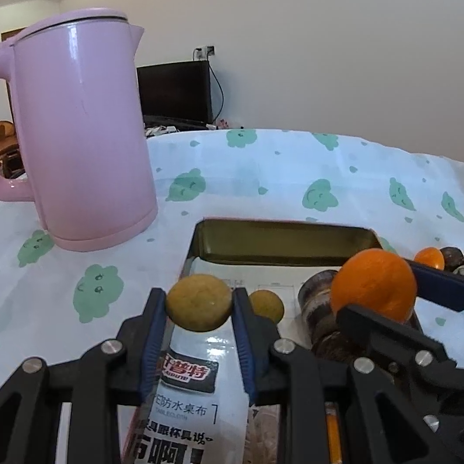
From the viewpoint of this photo, the tangerine near (376, 279) is 99 mm away.
The round yellow-brown fruit near (199, 301) is approximately 27 mm in width.
In this image, the depth of the round yellow-brown fruit near (199, 301) is roughly 106 mm.
